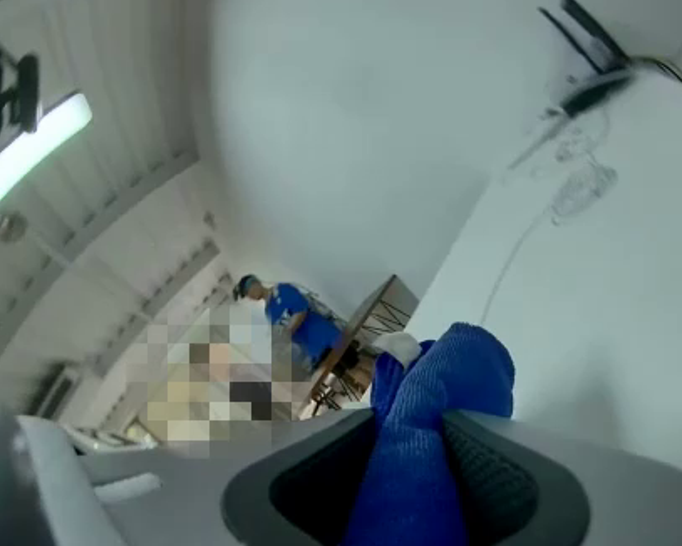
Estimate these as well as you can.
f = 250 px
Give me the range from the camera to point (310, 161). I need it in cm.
138.6 centimetres
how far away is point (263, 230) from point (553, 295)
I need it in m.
2.420 metres
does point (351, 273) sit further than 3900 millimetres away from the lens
no
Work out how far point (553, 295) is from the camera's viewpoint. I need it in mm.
176 millimetres
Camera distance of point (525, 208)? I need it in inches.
13.9 inches
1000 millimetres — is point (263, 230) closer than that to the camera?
no
